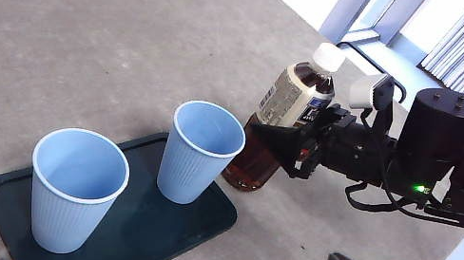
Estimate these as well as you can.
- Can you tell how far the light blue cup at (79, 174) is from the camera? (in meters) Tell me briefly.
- Somewhere near 0.43 m.
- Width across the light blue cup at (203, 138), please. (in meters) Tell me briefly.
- The light blue cup at (203, 138): about 0.07 m.
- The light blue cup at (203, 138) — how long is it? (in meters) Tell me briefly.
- Around 0.12 m long.
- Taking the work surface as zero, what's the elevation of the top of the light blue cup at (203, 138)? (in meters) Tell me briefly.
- Its top is 0.11 m up.
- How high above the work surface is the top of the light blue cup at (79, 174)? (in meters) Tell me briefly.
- It reaches 0.11 m.
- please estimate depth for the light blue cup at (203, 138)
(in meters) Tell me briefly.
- Roughly 0.52 m from the viewpoint.
